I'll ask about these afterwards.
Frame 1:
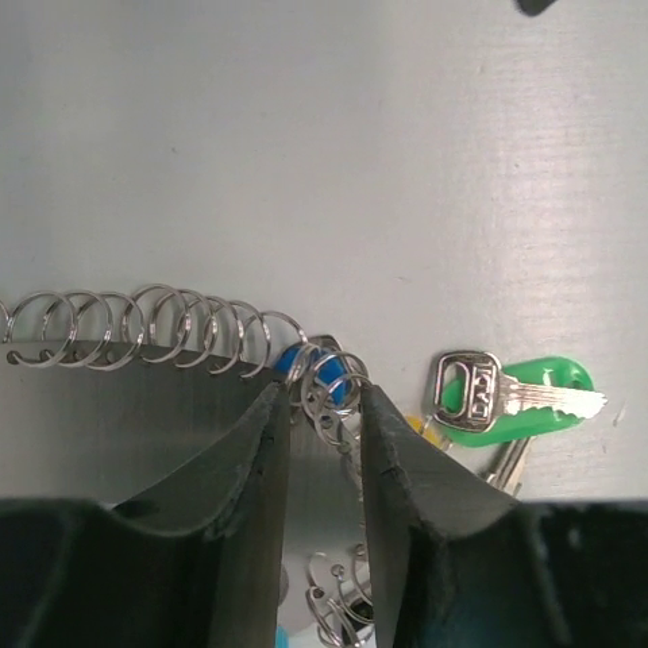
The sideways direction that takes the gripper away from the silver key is left.
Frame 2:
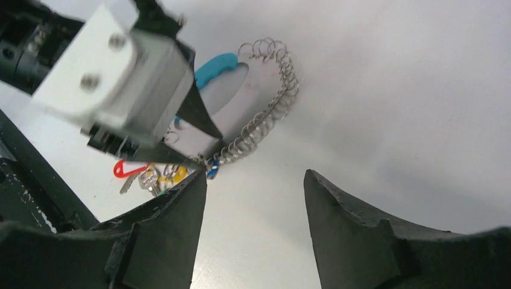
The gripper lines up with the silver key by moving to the left.
